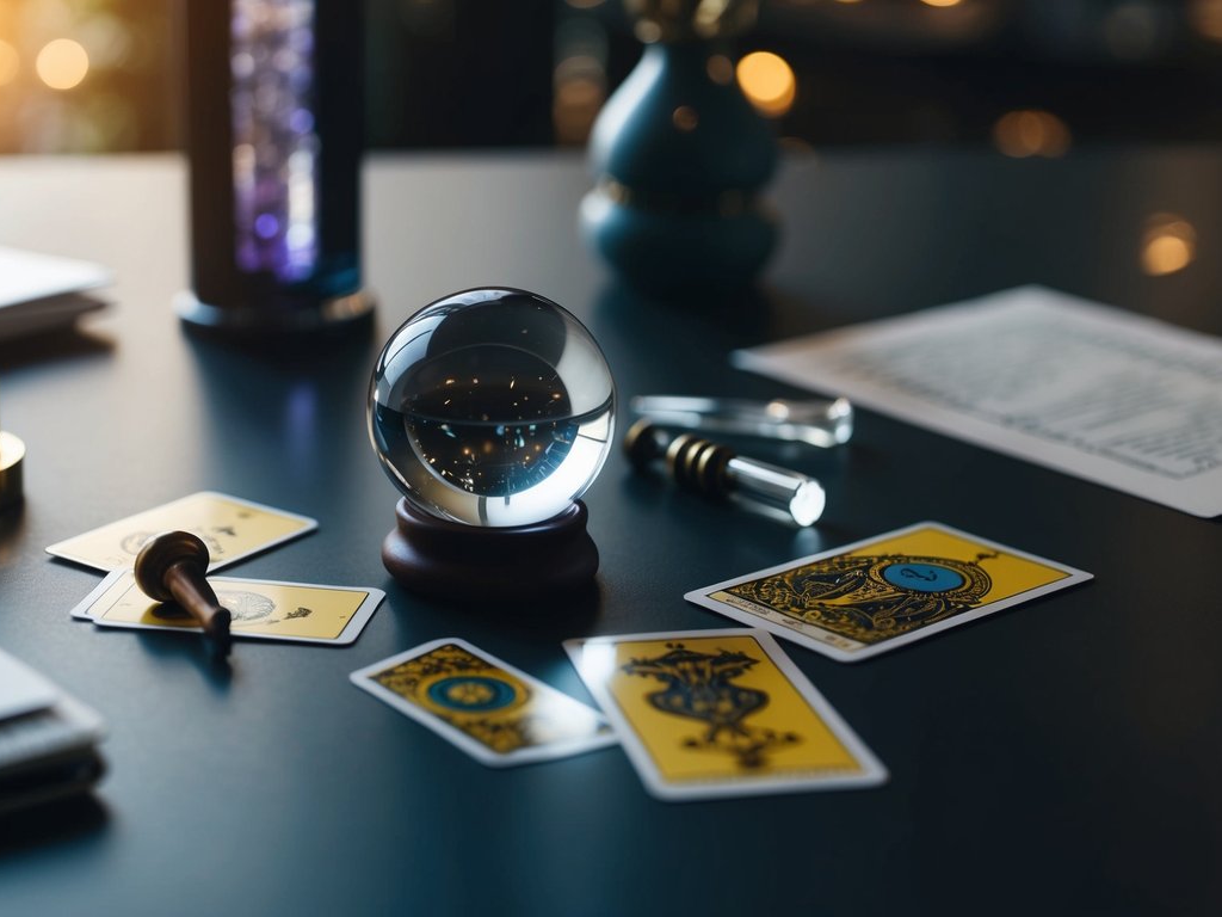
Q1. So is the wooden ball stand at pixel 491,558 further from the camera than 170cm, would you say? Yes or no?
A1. No.

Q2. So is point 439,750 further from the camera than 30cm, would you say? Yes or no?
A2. Yes.

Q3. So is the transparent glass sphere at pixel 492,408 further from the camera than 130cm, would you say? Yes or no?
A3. No.

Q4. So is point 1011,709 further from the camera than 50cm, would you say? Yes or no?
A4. Yes.

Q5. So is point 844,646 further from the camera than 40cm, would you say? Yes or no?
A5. Yes.

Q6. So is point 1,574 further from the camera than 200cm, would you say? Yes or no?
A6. No.

